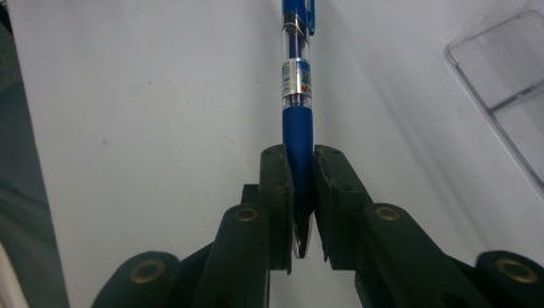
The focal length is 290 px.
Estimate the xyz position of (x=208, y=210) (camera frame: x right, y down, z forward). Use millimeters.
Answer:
(-32, 29, 149)

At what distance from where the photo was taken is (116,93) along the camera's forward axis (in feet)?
0.556

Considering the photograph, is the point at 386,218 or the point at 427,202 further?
the point at 427,202

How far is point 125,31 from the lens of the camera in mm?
179

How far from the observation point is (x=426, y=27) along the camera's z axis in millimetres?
162

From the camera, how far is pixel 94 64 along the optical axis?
175 mm

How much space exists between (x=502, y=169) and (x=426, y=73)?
6.1 centimetres

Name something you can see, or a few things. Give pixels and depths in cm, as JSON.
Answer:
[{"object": "pen", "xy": [297, 93], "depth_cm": 9.4}]

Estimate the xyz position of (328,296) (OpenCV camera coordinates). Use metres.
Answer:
(0.026, 0.067, 0.135)

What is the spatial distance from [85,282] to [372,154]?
0.525ft

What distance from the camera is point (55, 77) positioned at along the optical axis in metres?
0.176

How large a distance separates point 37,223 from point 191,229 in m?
0.130

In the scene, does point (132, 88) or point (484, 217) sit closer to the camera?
point (484, 217)

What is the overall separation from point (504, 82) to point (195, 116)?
167mm

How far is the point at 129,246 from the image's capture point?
5.85 inches

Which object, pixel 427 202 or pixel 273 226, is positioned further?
pixel 427 202

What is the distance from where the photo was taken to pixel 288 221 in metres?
0.075

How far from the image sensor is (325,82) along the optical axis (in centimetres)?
16.0
